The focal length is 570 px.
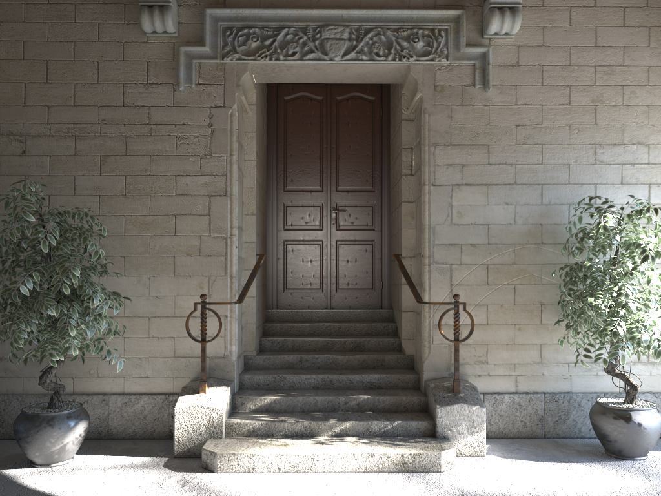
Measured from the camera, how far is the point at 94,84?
3862mm

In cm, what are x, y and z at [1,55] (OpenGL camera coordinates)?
(-222, 148, -386)

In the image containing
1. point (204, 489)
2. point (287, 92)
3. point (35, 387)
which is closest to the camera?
point (204, 489)

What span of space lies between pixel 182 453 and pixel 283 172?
261 centimetres

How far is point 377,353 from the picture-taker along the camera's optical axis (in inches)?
171

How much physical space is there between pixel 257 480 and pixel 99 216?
6.75ft

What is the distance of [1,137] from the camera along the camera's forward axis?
3.85 m

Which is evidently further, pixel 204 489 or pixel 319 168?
pixel 319 168

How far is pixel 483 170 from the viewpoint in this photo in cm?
388

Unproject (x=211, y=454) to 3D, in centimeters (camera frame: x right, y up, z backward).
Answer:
(-66, -101, -319)

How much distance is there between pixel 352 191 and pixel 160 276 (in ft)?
6.42

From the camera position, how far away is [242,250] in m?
4.15

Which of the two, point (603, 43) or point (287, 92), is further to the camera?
point (287, 92)

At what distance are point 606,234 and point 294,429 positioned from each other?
222cm

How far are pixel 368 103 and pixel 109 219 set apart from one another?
2.49 meters

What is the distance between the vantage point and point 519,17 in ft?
12.2

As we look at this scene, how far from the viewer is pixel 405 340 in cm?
426

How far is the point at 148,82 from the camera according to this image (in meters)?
3.87

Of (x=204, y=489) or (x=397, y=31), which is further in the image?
(x=397, y=31)

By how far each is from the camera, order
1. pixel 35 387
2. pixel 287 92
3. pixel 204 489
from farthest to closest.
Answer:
pixel 287 92, pixel 35 387, pixel 204 489

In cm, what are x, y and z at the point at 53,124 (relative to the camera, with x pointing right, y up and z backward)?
(-187, 101, -386)

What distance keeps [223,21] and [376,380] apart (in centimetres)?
266

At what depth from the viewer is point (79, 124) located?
3.86 m
